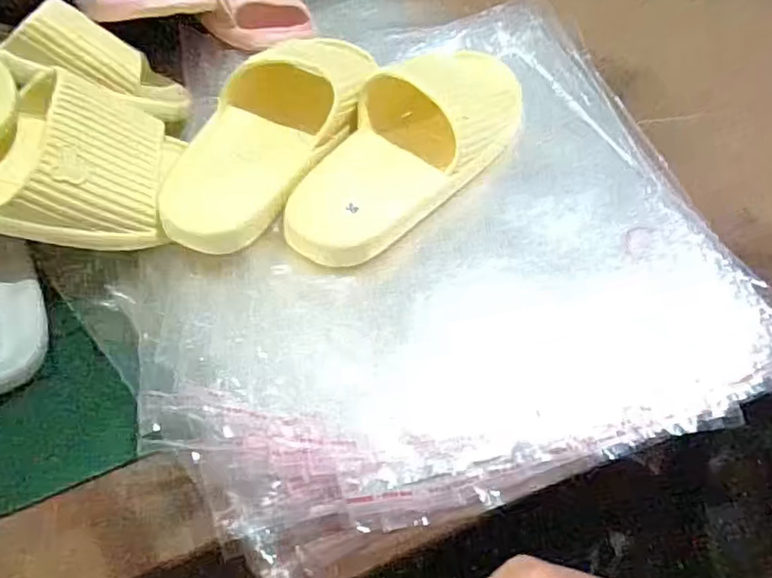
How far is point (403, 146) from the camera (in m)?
0.428
